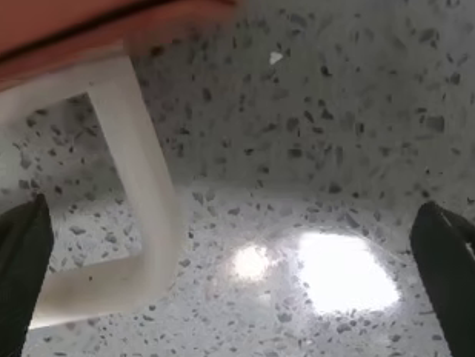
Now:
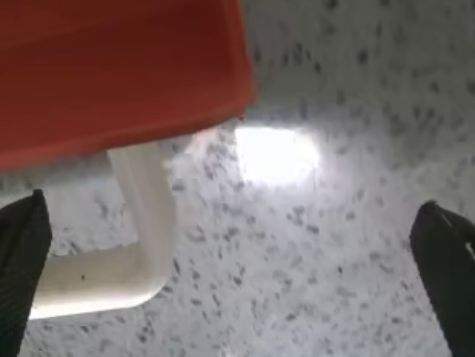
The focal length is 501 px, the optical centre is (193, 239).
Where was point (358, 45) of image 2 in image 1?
out of view
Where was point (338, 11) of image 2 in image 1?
[402, 343]
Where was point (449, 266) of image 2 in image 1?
on the gripper
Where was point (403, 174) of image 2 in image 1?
out of view
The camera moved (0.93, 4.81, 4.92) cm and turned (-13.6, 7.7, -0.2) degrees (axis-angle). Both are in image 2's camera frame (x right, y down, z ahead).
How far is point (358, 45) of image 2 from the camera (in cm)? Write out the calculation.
Same point in image 1: out of view, so can't triangulate
Depth by eye ≈ 12.2 cm
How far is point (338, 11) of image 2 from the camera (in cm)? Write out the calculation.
Same point in image 1: (402, 343)
Lens distortion: small
Corrected for the turn = (402, 343) rotated by (13.6, -7.7, 0.2) degrees = (323, 221)
Disparity in y = 221 - 11 = 210 px
Pixels from centre = 221 - 239 = -18 px
Depth = (focal length · move down - pixels from centre · move ahead) / disparity = (501 · 4.81 - (-18) · 4.92) / 210 = (2409.81 - (-88.56)) / 210 = 2498.37 / 210 = 11.9 cm
